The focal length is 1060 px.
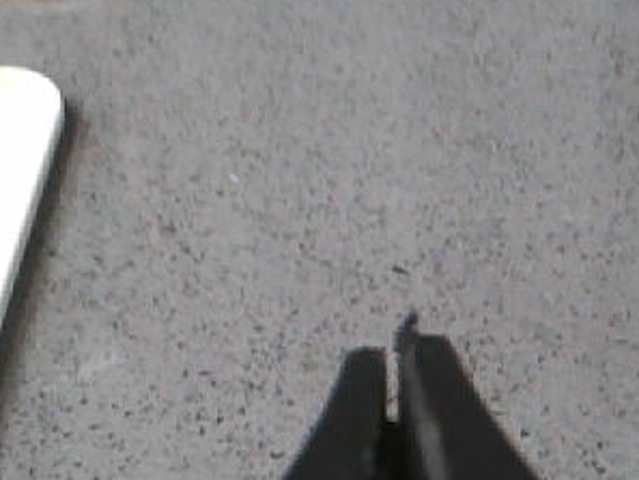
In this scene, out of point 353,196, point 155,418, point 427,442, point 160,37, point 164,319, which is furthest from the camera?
point 160,37

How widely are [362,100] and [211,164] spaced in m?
0.068

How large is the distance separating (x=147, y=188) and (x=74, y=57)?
0.103 metres

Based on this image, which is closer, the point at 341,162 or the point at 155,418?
the point at 155,418

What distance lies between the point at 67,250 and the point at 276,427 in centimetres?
11.1

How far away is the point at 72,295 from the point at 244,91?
0.121 m

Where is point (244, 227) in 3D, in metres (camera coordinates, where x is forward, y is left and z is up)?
(0.379, 0.027, 0.005)

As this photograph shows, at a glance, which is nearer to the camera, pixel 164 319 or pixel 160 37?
pixel 164 319

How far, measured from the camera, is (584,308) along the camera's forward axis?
33.4 centimetres

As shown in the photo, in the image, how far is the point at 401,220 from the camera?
0.372m

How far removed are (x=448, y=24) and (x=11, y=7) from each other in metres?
0.209

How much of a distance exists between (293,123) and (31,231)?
10.6 cm

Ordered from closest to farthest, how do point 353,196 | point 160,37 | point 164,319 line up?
point 164,319, point 353,196, point 160,37

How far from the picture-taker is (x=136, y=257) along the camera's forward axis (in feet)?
1.227

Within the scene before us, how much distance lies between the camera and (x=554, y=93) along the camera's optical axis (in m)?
0.416

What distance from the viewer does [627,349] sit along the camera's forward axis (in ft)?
1.050

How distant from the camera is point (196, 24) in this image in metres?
0.480

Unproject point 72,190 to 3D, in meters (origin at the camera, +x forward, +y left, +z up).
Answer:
(0.404, 0.093, 0.019)

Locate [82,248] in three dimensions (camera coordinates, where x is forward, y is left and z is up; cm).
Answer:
(38.0, 8.3, -0.3)

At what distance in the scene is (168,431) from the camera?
1.046 ft

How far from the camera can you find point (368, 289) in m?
0.350

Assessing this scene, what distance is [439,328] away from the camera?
33.5 centimetres

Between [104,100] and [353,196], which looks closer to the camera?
[353,196]
